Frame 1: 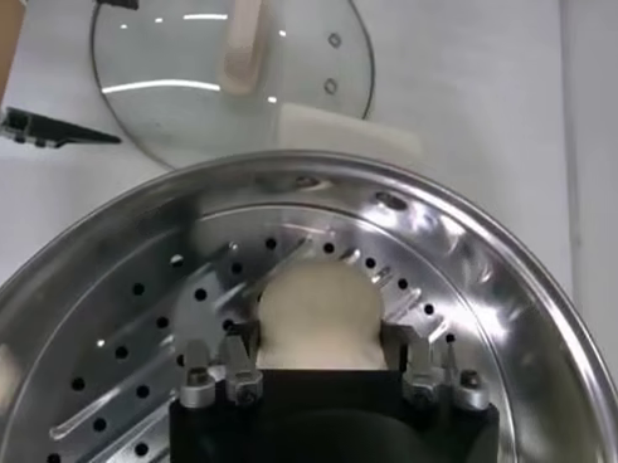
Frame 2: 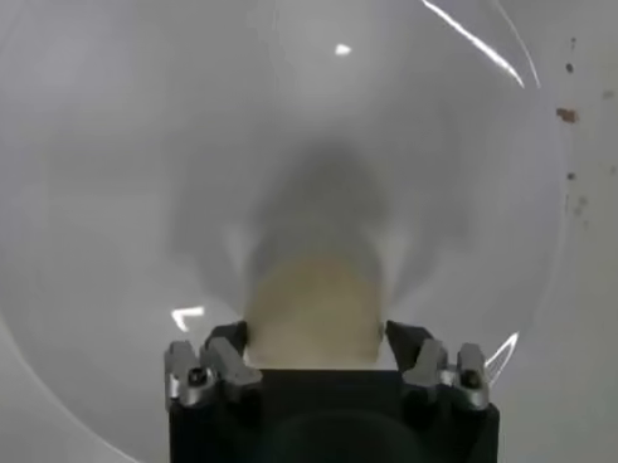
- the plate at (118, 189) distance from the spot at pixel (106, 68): 2.5 inches
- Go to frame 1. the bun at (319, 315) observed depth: 9.0 inches
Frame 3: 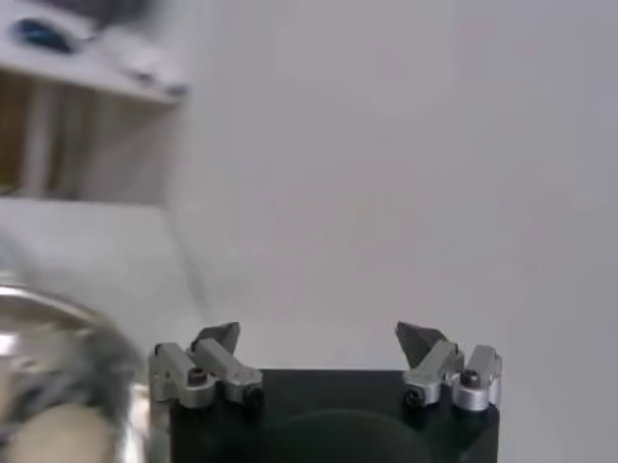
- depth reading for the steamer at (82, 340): 14.4 inches
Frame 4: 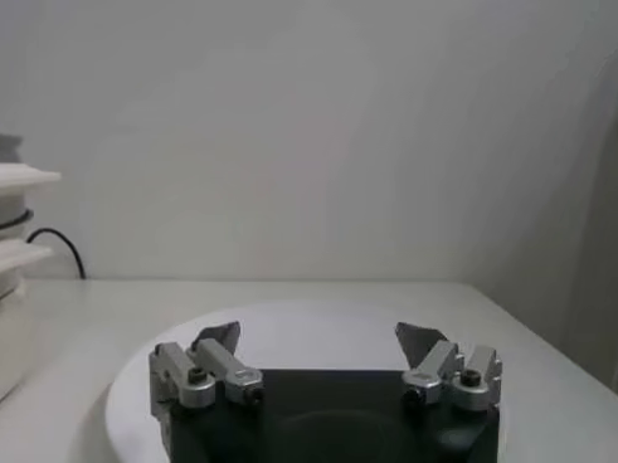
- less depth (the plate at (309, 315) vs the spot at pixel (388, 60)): the plate at (309, 315)
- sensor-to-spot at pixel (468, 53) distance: 24.2 inches
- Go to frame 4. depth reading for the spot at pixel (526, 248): 27.0 inches
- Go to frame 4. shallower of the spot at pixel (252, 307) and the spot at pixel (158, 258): the spot at pixel (252, 307)
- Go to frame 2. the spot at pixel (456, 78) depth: 9.2 inches
